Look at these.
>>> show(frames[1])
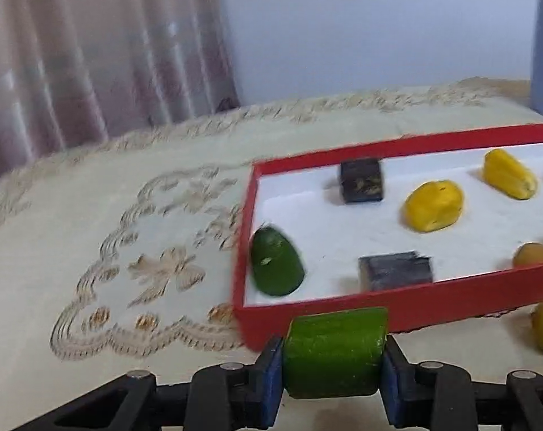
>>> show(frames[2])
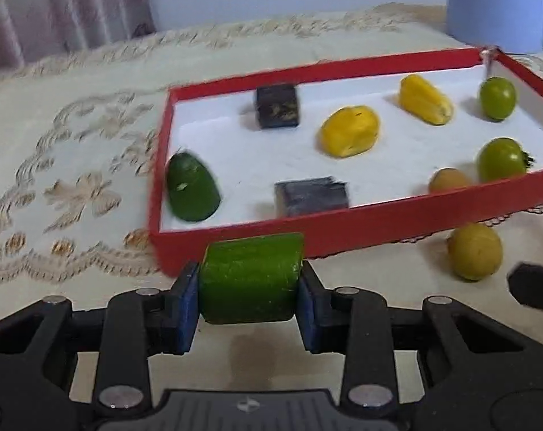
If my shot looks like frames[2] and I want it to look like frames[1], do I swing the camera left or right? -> left
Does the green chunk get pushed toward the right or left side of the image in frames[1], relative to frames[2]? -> right
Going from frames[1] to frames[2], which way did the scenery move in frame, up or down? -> up
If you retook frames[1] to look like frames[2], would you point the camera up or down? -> down
